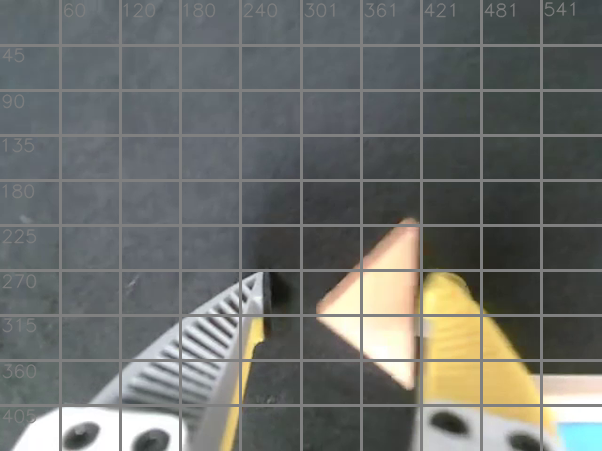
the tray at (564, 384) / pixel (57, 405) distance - 5.4 inches
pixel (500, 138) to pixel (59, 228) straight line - 3.9 inches
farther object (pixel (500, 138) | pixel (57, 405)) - pixel (57, 405)
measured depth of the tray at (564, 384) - 4.5 inches
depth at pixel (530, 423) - 2.9 inches
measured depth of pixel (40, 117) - 3.5 inches
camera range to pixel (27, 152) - 3.6 inches
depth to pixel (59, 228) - 3.9 inches
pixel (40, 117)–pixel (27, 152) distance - 0.3 inches
